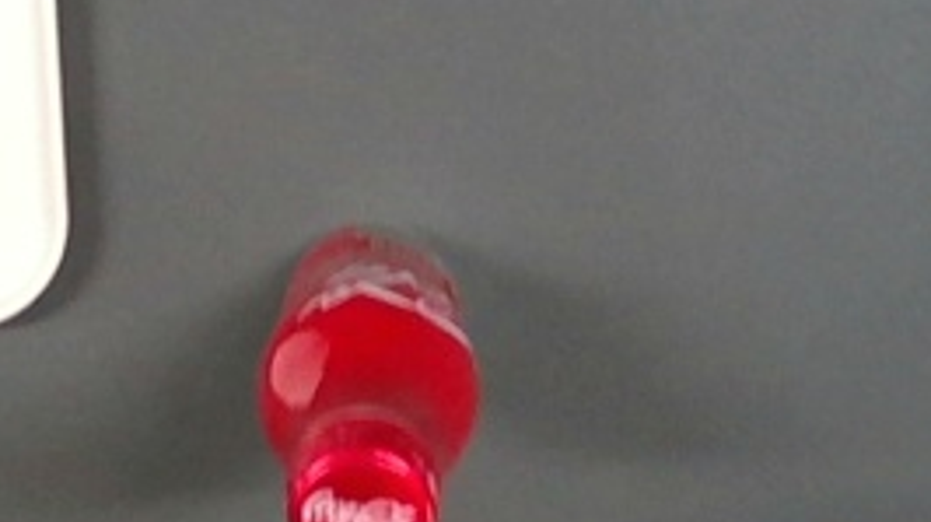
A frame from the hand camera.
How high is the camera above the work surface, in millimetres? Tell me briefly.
The camera is 412 mm above the work surface.
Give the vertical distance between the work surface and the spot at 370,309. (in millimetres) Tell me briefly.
The spot at 370,309 is 114 mm above the work surface.
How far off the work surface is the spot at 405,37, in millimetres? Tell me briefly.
The spot at 405,37 is 0 mm above the work surface.
